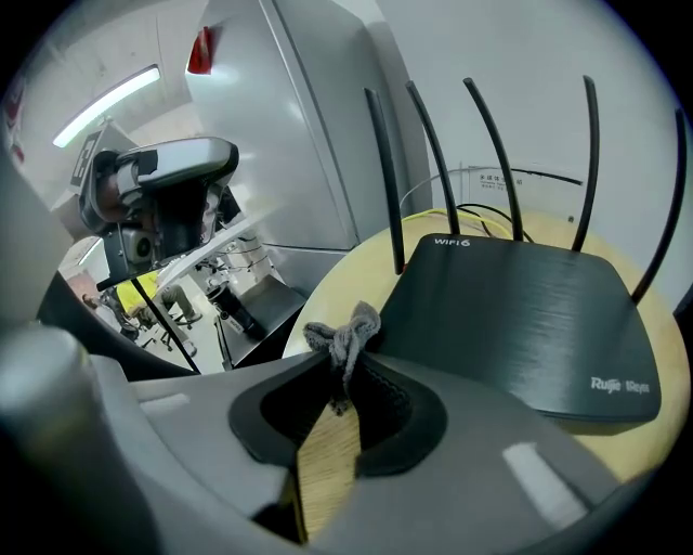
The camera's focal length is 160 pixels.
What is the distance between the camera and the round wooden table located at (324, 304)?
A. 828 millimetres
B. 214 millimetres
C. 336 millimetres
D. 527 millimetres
B. 214 millimetres
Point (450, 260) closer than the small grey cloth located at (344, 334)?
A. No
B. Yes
A. No
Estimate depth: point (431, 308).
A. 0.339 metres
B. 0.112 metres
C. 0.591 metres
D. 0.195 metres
B. 0.112 metres
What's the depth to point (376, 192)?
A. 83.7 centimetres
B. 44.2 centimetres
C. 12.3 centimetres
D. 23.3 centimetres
B. 44.2 centimetres
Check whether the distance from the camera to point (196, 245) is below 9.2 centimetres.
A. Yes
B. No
B. No
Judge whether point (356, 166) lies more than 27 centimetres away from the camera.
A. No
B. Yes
B. Yes
